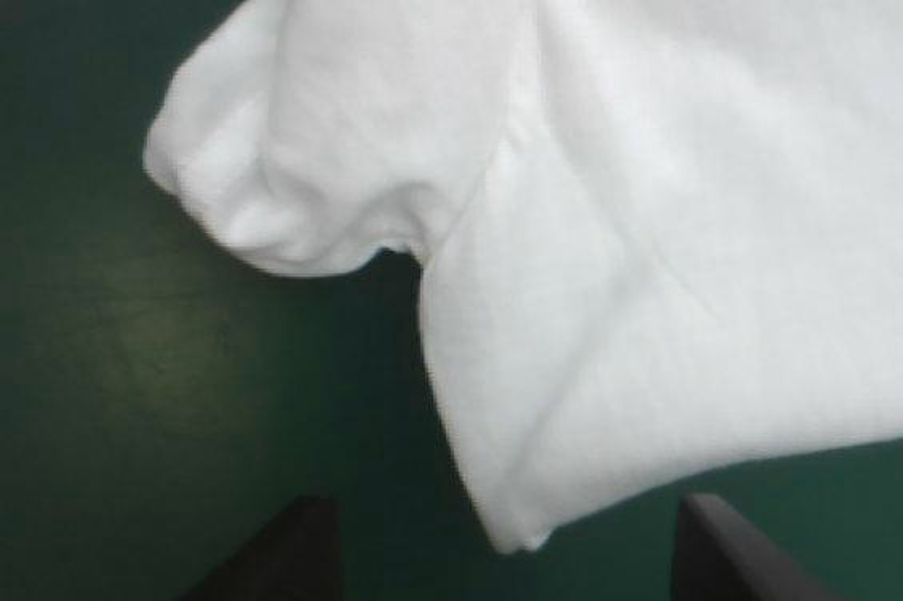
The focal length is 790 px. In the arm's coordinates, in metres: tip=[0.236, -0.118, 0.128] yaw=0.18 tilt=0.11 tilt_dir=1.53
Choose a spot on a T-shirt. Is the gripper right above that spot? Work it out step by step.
T-shirt: at (712, 232)
Spot straight below the gripper: (507, 461)
Error right in the picture ≈ 0.042 m
Error up in the picture ≈ 0.041 m
Picture right, in the arm's axes = (cos(yaw), sin(yaw)) = (cos(0.18), sin(0.18)) = (0.984, 0.179)
Picture up, in the arm's axes = (-sin(yaw), cos(yaw)) = (-0.179, 0.984)
Move = error right × picture right + error up × picture up = 0.042 × (0.984, 0.179) + 0.041 × (-0.179, 0.984) = (0.034, 0.048) m
Target = tip + move = (0.236, -0.118) + (0.034, 0.048) = (0.270, -0.070) m
Length of the move = √(0.034² + 0.048²) = 0.059 m
Lined up (within 0.02 m)? 0.059 ≥ 0.02, so no
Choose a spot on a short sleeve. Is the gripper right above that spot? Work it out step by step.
Short sleeve: at (325, 135)
Spot straight below the gripper: (507, 461)
Error right in the picture ≈ -0.028 m
Error up in the picture ≈ 0.062 m
Picture right, in the arm's axes = (cos(yaw), sin(yaw)) = (cos(0.18), sin(0.18)) = (0.984, 0.179)
Picture up, in the arm's axes = (-sin(yaw), cos(yaw)) = (-0.179, 0.984)
Move = error right × picture right + error up × picture up = -0.028 × (0.984, 0.179) + 0.062 × (-0.179, 0.984) = (-0.039, 0.056) m
Target = tip + move = (0.236, -0.118) + (-0.039, 0.056) = (0.197, -0.062) m
Length of the move = √((-0.039)² + 0.056²) = 0.068 m
Lined up (within 0.02 m)? 0.068 ≥ 0.02, so no
